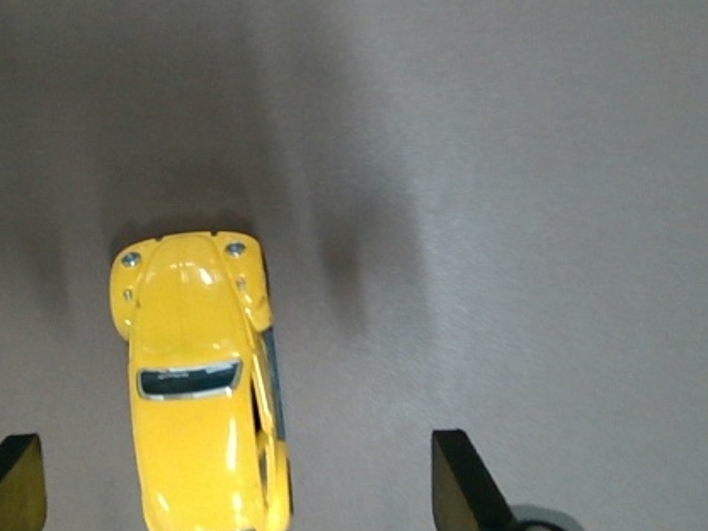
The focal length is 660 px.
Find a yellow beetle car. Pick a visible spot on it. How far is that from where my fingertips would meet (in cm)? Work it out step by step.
Where the fingertips would meet: at (240, 439), depth: about 16.4 cm
Yellow beetle car: at (189, 303), depth: about 18.0 cm
Forward = object depth - fingertip depth = 18.0 - 16.4 = 1.6 cm
Right of the fingertips: about -1.5 cm
Down from the fingertips: about -3.1 cm
Distance = sqrt(forward^2 + right^2 + down^2) = sqrt(1.6^2 + (-1.5)^2 + (-3.1)^2) = 3.8 cm
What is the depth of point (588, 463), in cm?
21.7
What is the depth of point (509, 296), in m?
0.211
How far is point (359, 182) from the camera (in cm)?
20.8
